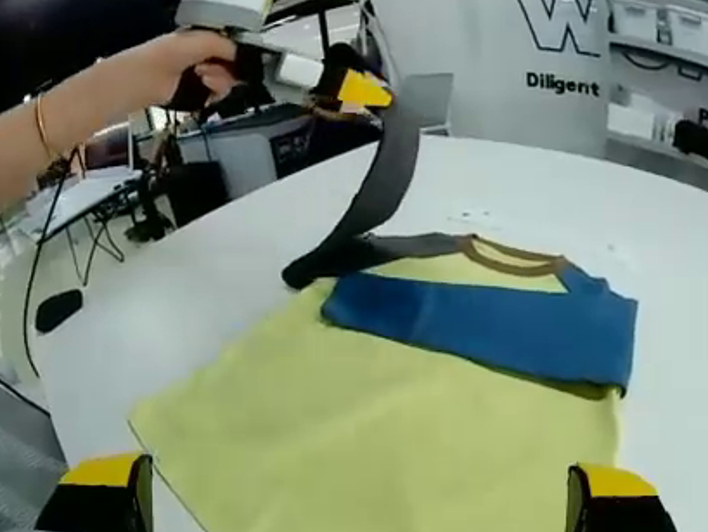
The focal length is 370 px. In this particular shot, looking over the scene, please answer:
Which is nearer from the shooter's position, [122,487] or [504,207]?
[122,487]

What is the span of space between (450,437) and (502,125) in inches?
105.45

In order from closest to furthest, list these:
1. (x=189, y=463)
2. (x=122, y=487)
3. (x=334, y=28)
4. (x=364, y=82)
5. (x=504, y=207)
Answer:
(x=122, y=487), (x=189, y=463), (x=364, y=82), (x=504, y=207), (x=334, y=28)

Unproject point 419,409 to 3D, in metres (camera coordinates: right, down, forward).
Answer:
(0.049, 0.106, 0.253)

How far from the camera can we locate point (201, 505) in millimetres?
195

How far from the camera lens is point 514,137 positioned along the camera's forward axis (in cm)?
239.2

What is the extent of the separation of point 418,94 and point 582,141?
1.194 metres

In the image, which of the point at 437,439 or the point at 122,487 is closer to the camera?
the point at 122,487

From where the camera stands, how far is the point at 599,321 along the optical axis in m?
0.294

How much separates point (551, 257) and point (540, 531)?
0.333 m

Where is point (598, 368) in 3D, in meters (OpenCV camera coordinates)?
(0.201, 0.079, 0.243)

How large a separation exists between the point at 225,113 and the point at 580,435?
118.59 inches

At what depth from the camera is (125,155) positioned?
0.614m

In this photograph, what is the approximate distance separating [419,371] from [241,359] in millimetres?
164

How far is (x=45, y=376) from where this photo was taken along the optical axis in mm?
325

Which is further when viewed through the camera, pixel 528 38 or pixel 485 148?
pixel 528 38

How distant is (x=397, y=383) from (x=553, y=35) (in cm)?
268.7

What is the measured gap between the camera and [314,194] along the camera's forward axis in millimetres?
715

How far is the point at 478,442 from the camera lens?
22.0 centimetres

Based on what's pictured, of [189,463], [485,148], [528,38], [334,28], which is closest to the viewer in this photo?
[189,463]

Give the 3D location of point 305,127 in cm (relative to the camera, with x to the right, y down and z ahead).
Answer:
(-31.7, -92.8, 230.3)

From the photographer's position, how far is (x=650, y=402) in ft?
0.690

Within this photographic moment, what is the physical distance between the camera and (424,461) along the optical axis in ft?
0.701
